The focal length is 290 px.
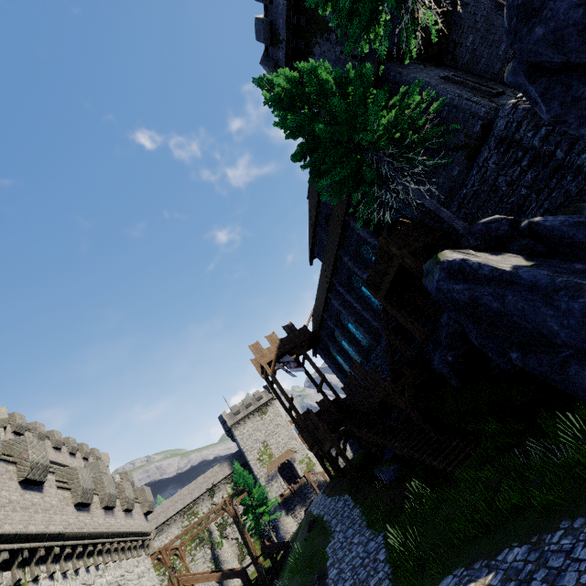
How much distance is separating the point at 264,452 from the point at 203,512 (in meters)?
13.2

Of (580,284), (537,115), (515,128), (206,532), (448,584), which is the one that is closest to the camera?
(580,284)

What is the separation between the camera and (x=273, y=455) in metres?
52.9

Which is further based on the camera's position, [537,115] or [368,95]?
[368,95]

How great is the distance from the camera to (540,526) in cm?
637

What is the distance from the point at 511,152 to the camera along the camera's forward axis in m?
10.1

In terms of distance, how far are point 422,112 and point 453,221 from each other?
18.5ft

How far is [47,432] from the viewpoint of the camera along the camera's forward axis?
102ft

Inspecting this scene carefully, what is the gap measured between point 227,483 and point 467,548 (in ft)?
180

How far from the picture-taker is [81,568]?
13.8m

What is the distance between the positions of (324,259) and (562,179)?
18083 mm

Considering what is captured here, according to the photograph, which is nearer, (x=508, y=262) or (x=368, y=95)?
(x=508, y=262)

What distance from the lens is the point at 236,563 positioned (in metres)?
45.5

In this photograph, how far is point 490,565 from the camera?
6523mm

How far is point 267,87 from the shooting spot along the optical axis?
14812mm

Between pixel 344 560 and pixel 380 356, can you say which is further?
pixel 380 356

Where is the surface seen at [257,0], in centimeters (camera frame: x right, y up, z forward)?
(-246, 2041, 2044)

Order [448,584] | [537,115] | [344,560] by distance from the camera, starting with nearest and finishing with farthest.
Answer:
[448,584], [537,115], [344,560]

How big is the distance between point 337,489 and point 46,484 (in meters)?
16.7

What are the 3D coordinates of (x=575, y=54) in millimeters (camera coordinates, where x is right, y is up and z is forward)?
(6361, 5371, 6598)

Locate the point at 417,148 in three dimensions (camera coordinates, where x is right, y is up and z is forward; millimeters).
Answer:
(4750, 5522, 11219)

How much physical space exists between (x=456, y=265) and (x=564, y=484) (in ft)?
18.7

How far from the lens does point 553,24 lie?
21.5 feet
